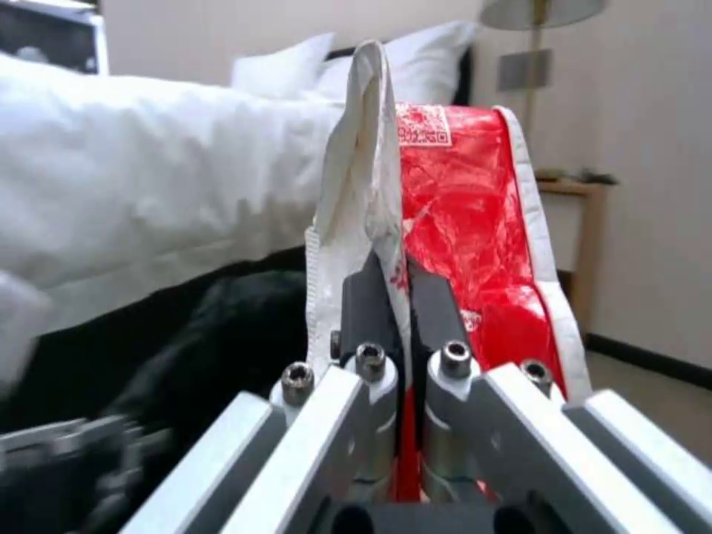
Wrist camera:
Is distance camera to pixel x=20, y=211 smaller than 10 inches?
No.
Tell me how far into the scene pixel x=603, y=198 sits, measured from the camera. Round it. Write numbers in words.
Forty-two inches.
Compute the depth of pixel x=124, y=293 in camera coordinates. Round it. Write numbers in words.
Nineteen inches.
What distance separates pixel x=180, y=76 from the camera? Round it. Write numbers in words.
Ninety-seven inches.
